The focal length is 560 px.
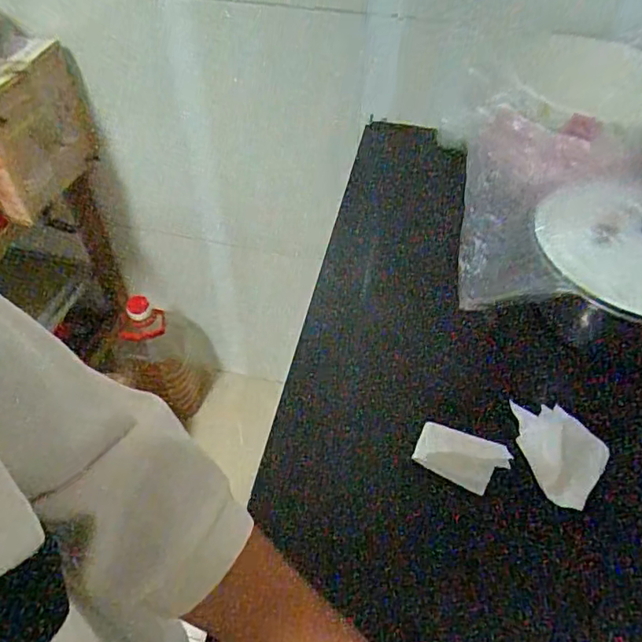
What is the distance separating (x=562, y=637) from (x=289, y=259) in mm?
849

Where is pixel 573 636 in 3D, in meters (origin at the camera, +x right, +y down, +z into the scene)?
(0.214, 0.268, 0.476)

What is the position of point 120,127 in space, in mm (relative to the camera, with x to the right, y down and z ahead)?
(-340, -328, 949)

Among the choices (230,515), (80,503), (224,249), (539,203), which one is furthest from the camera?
(224,249)

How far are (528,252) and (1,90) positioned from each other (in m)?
0.831

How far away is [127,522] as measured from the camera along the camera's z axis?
29.0 cm

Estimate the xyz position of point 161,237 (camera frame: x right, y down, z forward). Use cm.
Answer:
(-34.1, -17.8, 119.7)

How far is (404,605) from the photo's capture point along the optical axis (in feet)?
1.551

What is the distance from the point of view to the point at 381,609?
466mm

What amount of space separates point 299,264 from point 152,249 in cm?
33.1

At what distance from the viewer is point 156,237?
1.199 m

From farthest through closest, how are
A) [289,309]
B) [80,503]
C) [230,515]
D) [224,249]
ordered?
1. [289,309]
2. [224,249]
3. [230,515]
4. [80,503]

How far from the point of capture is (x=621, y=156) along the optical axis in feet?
1.775

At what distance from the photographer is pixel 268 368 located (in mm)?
1470

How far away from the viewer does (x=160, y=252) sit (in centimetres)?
123.7

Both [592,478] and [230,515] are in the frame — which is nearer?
[230,515]

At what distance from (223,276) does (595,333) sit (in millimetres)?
892

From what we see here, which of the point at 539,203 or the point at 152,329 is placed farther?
the point at 152,329

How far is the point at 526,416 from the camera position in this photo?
0.500 metres

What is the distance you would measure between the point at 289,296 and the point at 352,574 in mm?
867

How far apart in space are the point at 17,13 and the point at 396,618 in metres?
1.035

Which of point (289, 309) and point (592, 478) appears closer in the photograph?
point (592, 478)

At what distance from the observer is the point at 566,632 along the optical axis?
0.478 metres
